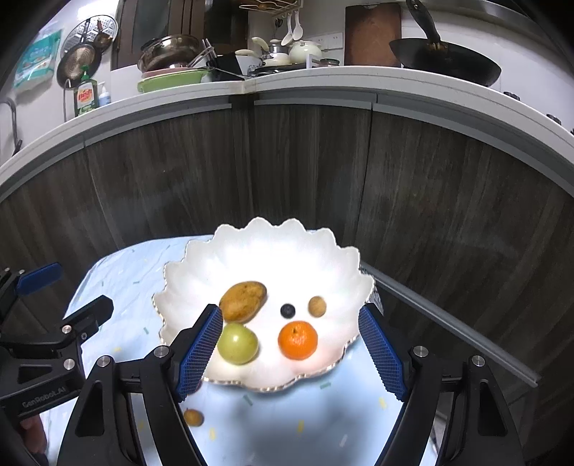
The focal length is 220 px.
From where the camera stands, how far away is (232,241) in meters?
0.37

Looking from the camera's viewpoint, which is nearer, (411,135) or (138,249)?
(411,135)

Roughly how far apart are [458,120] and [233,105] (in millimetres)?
535

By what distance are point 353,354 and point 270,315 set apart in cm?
12.4

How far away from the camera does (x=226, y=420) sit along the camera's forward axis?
18.1 cm

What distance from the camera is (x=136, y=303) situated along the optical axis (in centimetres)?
30.3

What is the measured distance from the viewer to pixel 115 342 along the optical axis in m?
0.24

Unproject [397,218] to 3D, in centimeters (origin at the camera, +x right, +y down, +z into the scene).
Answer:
(19.0, -4.9, 35.7)

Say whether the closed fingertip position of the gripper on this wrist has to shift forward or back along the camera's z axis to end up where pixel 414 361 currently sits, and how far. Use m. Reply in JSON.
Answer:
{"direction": "back", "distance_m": 0.064}

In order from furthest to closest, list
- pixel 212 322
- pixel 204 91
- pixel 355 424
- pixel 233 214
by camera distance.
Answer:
pixel 233 214, pixel 204 91, pixel 355 424, pixel 212 322

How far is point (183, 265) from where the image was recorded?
0.31 metres

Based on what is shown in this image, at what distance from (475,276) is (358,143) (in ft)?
1.01

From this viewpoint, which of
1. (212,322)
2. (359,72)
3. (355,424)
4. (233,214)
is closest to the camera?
(212,322)

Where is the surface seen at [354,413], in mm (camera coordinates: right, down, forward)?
(71, 183, 185)

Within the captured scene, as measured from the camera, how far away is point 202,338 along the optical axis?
0.280 ft

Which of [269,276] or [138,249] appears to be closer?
[269,276]

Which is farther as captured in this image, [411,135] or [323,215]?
[323,215]

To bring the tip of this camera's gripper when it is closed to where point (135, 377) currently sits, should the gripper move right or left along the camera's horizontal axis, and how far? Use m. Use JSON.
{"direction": "left", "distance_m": 0.059}

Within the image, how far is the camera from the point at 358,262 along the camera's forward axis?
0.30m

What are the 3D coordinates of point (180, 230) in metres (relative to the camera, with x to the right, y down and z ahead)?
(-0.313, -0.047, 0.575)

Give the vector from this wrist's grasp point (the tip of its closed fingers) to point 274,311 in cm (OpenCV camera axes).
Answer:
(-2.2, 5.5, 17.3)

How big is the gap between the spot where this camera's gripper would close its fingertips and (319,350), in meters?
0.14

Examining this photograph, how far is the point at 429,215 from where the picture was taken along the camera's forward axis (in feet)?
1.00

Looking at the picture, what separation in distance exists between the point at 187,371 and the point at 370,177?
0.39 meters

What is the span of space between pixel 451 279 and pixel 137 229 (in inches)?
28.00

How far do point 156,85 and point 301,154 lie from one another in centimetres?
61.5

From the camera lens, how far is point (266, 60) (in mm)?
792
